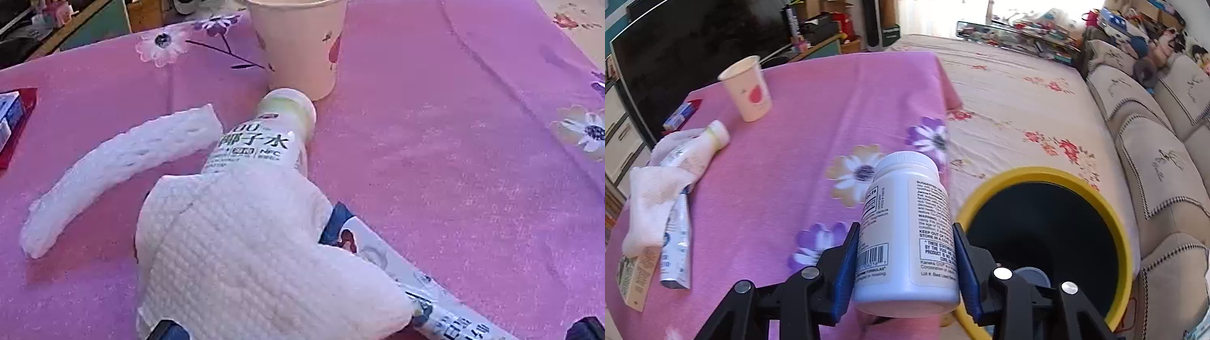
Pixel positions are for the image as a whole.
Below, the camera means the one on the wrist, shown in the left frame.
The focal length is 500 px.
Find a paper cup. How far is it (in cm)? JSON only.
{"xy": [296, 35], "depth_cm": 33.3}
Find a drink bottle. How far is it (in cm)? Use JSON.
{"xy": [259, 148], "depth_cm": 24.9}
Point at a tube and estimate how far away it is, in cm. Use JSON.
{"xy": [440, 318], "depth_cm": 20.3}
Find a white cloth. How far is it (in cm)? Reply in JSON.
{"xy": [263, 286], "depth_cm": 17.6}
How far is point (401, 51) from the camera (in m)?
0.429
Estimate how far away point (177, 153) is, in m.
0.249
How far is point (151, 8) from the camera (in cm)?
201.4
